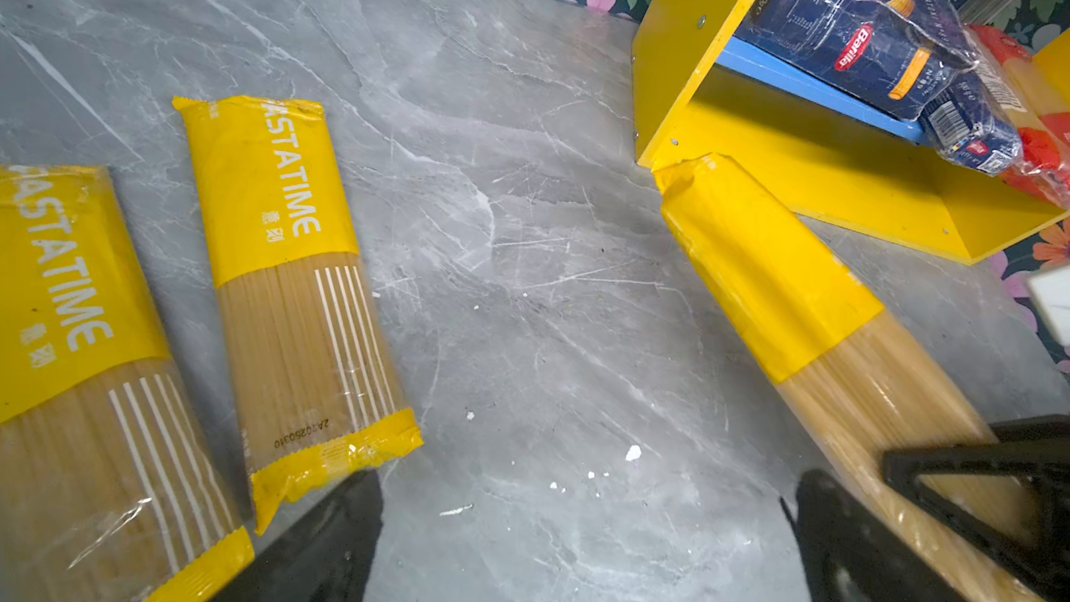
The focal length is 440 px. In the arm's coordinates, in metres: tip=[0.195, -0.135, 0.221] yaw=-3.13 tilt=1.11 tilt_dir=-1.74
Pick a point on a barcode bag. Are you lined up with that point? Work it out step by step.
Barcode bag: at (325, 413)
Going straight down, the gripper lands at: (460, 551)
Offset right in the image ≈ -0.085 m
Offset up in the image ≈ 0.057 m
Image right, in the arm's axes = (cos(yaw), sin(yaw)) = (cos(-3.13), sin(-3.13)) = (-1.000, -0.012)
Image up, in the arm's axes = (-sin(yaw), cos(yaw)) = (0.012, -1.000)
Move = offset right × image right + offset up × image up = -0.085 × (-1.000, -0.012) + 0.057 × (0.012, -1.000) = (0.086, -0.056) m
Target = tip + move = (0.195, -0.135) + (0.086, -0.056) = (0.281, -0.191) m
Length of the move = √(0.086² + (-0.056)²) = 0.103 m
Lined up (within 0.02 m)? 0.103 ≥ 0.02, so no
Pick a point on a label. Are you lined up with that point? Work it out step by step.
Label: at (69, 311)
Going straight down, the gripper lands at: (460, 551)
Offset right in the image ≈ -0.212 m
Offset up in the image ≈ 0.090 m
Image right, in the arm's axes = (cos(yaw), sin(yaw)) = (cos(-3.13), sin(-3.13)) = (-1.000, -0.012)
Image up, in the arm's axes = (-sin(yaw), cos(yaw)) = (0.012, -1.000)
Move = offset right × image right + offset up × image up = -0.212 × (-1.000, -0.012) + 0.090 × (0.012, -1.000) = (0.213, -0.087) m
Target = tip + move = (0.195, -0.135) + (0.213, -0.087) = (0.408, -0.222) m
Length of the move = √(0.213² + (-0.087)²) = 0.230 m
Lined up (within 0.02 m)? 0.230 ≥ 0.02, so no
